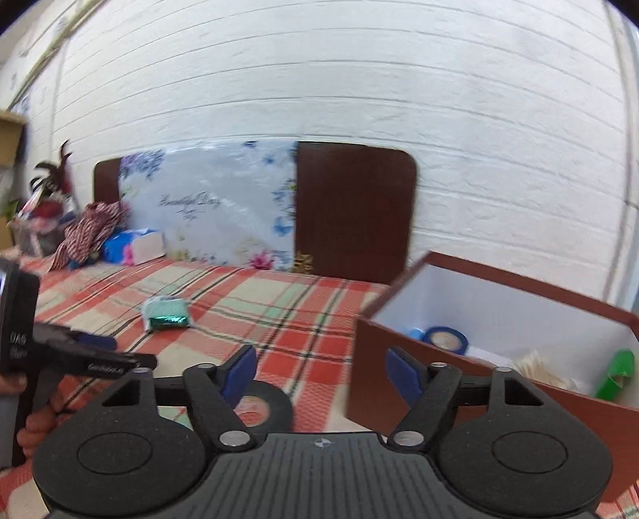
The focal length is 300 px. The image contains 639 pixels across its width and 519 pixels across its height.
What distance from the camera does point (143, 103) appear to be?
1.747 ft

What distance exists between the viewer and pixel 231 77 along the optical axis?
477mm

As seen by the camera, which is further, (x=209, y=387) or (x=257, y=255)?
(x=257, y=255)

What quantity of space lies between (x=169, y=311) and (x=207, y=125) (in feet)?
1.346

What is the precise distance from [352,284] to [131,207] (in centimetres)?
56.8

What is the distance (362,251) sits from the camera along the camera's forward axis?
0.517 meters

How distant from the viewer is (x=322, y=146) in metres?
0.475

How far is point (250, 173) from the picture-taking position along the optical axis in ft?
1.693

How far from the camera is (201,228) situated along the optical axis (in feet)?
1.887

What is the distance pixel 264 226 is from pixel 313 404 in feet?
1.229

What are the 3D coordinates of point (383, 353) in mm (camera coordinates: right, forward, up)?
(39, 189, -49)

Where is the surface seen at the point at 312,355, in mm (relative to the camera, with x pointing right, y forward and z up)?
(-14, 321, -84)

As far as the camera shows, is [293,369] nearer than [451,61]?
Yes

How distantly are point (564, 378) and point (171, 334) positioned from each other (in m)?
0.497

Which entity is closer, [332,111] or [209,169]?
[332,111]

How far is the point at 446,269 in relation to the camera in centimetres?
32.3

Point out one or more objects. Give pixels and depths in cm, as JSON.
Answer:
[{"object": "brown cardboard box", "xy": [532, 398], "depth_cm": 6.6}, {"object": "blue tape roll", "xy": [445, 339], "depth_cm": 31.8}]

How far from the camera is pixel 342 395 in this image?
265 mm
